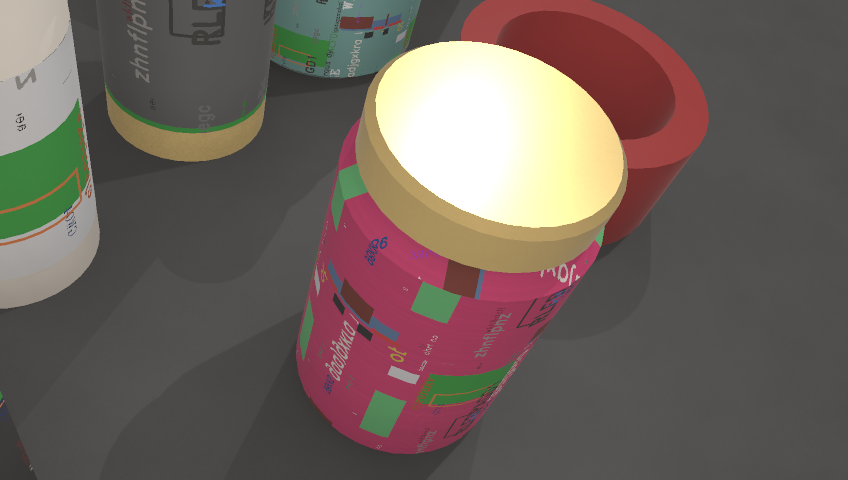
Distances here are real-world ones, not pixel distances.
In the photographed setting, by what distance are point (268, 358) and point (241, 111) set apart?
9.3cm

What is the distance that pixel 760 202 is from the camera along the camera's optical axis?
0.349 metres

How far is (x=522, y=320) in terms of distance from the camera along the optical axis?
0.169 metres

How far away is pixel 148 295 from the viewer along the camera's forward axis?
241 millimetres

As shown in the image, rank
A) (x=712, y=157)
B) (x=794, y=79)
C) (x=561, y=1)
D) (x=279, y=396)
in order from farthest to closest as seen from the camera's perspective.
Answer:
(x=794, y=79) → (x=712, y=157) → (x=561, y=1) → (x=279, y=396)

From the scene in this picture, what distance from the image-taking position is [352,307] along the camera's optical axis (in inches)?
7.07

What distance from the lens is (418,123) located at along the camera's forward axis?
0.157 meters

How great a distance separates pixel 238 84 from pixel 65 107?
7.8 centimetres

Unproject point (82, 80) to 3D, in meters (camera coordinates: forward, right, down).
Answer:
(0.290, -0.133, -0.062)

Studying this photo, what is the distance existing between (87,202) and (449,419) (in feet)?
0.414

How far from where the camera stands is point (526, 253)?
150mm

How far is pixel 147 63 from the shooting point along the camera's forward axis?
0.799ft

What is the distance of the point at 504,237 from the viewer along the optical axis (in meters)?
0.146

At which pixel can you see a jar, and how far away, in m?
[451,239], 0.149 m

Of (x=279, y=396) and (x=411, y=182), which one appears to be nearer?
(x=411, y=182)

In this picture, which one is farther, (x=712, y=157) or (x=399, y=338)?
(x=712, y=157)

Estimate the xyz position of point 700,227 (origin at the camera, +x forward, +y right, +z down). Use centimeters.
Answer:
(32.8, 12.2, -0.6)

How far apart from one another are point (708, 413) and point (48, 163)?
229mm
